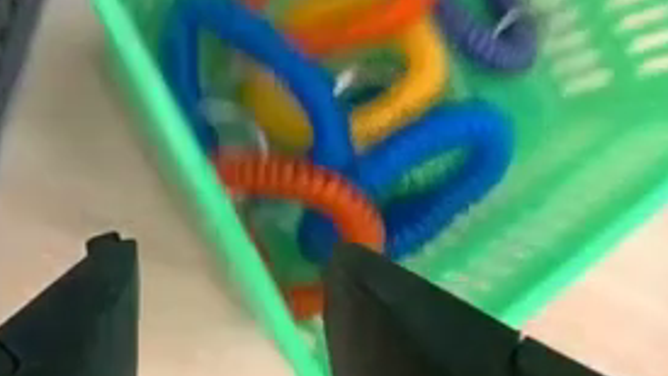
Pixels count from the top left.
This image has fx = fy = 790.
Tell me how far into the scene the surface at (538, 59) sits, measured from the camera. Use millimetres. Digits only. 273
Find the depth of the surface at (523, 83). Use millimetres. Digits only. 274
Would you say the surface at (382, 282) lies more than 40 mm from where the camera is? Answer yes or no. yes
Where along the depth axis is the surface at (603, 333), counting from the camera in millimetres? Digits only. 274
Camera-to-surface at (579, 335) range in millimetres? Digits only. 269
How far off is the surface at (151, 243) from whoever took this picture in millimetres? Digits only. 220
